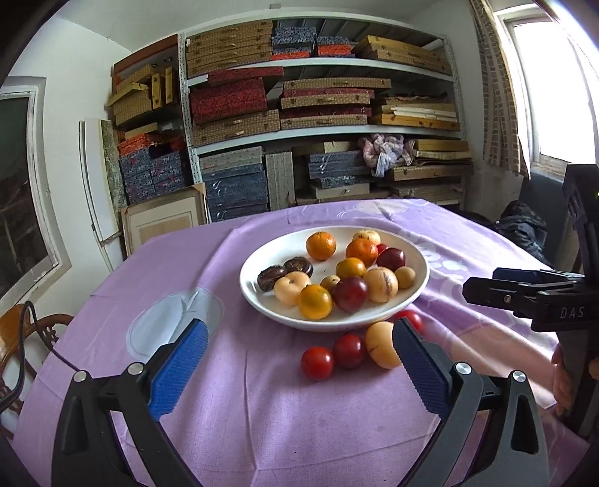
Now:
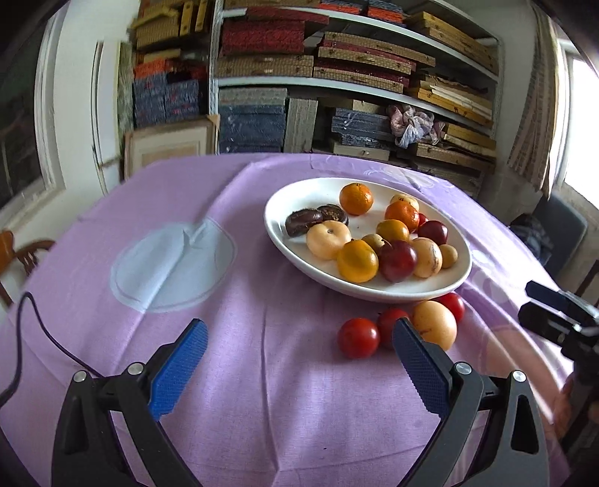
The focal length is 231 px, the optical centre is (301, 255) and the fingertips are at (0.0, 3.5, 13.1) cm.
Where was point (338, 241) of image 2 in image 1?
[297, 289]
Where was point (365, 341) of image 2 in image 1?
[321, 366]
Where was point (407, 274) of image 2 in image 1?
[361, 303]
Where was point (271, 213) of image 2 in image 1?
[245, 275]
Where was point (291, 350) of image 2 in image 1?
[266, 379]
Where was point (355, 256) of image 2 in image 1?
[310, 299]
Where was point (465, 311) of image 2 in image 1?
[425, 323]
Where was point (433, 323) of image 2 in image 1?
[378, 340]
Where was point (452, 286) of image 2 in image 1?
[402, 305]
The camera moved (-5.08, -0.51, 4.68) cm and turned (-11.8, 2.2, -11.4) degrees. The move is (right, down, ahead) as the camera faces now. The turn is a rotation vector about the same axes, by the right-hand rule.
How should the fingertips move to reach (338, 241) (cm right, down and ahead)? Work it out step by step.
Match in image 1: (297, 289)
Lens distortion: small
Without the rotation = (297, 289) rotated by (11.8, -2.2, 11.4) degrees = (286, 239)
Shift in x = 286 - 338 = -52 px
Pixels from centre = 286 - 301 = -15 px
Depth = (focal length · move right - pixels from centre · move ahead) / shift = (231 · (-5.08) - (-15) · 4.68) / (-52) = (-1173.48 - (-70.2)) / (-52) = -1103.28 / (-52) = 21.2 cm
Right of the camera = (x - centre x) · depth / focal length = (338 - 301) · 21.2 / 231 = 3.4 cm
Down from the camera = (y - centre y) · depth / focal length = (241 - 255) · 21.2 / 231 = -1.3 cm
From the fingertips = (right, down, depth) - fingertips = (3.4, -1.3, 21.2) - (0.0, 3.5, 13.1) = (3.4, -4.8, 8.1) cm
Between the fingers? no
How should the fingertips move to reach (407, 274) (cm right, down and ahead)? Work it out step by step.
Match in image 1: (361, 303)
Lens distortion: too large to triangulate
Depth ≈ 19.7 cm
Right of the camera ≈ 9.8 cm
Down from the camera ≈ 1.8 cm
From the fingertips = (right, down, depth) - fingertips = (9.8, 1.8, 19.7) - (0.0, 3.5, 13.1) = (9.8, -1.7, 6.6) cm
Between the fingers? no
